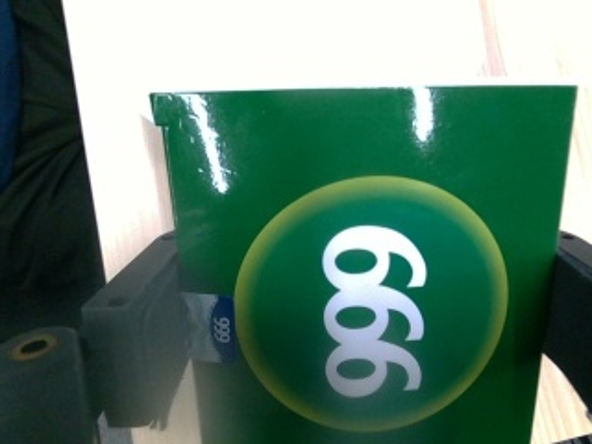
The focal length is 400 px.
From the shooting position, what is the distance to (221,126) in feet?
0.246

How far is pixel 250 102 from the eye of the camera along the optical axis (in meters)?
0.073

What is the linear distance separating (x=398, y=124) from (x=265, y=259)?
0.118 ft

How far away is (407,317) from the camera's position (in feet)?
0.258

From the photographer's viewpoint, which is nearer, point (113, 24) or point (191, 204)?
point (191, 204)

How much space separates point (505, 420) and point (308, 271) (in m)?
0.057

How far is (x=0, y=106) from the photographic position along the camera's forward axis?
372 mm

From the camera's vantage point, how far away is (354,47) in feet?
1.068

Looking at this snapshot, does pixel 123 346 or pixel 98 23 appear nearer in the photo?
pixel 123 346

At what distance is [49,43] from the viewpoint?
39.9 centimetres

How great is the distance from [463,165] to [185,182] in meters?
0.053

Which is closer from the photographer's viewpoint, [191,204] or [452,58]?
[191,204]

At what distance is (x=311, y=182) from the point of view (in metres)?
0.076

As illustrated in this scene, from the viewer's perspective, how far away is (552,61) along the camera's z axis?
1.060 feet

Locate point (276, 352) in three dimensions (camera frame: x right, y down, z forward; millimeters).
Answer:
(-4, 27, 84)

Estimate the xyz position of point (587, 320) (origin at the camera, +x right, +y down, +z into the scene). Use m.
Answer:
(0.053, 0.018, 0.069)

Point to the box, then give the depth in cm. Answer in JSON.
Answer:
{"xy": [370, 269], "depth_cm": 7.7}

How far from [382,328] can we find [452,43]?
1.045 feet
